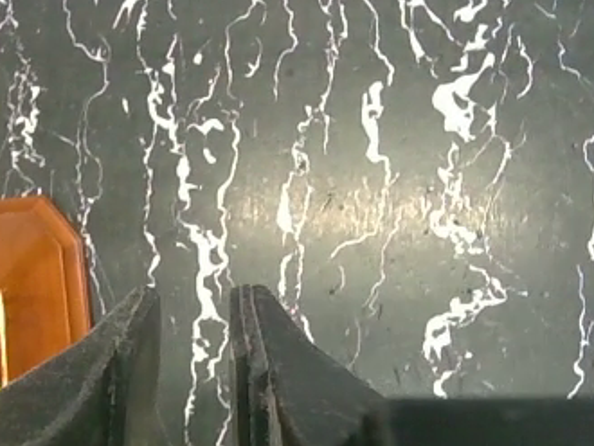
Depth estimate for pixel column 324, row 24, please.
47.8 centimeters

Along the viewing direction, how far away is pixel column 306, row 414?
8.2 centimeters

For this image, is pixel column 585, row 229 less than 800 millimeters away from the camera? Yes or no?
Yes

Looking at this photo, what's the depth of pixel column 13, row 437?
7.1 centimeters

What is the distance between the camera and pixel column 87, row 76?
48.4 centimeters

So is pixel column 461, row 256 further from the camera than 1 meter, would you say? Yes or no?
No

